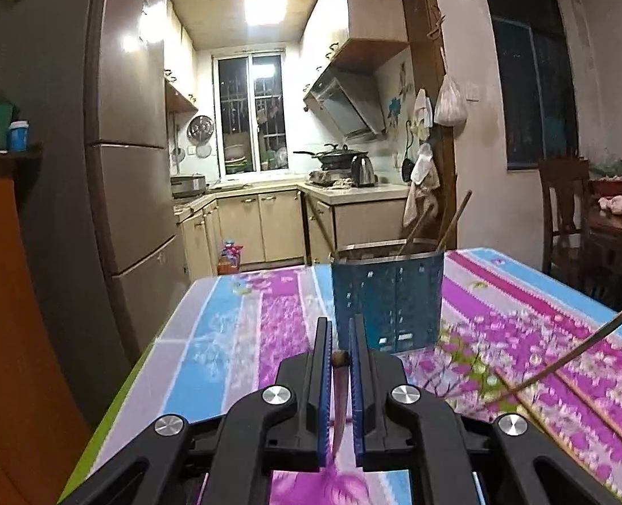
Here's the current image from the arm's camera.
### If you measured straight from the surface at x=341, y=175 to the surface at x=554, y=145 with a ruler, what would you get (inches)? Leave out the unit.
58.8

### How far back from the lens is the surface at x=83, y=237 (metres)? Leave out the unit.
0.805

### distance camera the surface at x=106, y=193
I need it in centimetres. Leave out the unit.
79.3

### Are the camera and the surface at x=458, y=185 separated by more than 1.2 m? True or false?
true

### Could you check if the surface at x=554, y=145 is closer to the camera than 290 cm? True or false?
true

